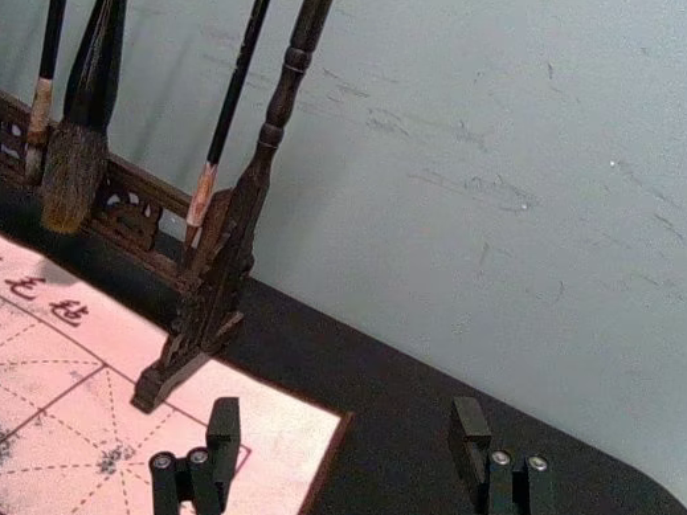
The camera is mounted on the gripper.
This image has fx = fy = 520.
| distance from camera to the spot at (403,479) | 12 in |
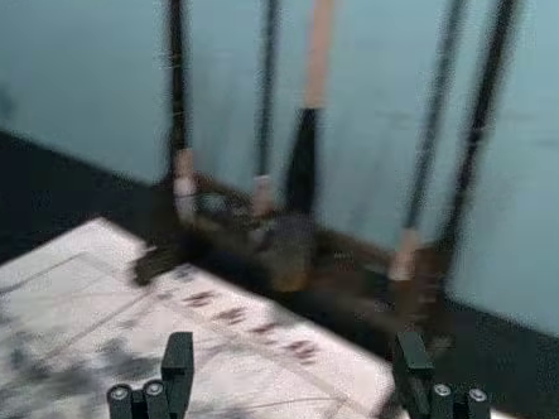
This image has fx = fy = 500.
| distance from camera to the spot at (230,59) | 20 in |
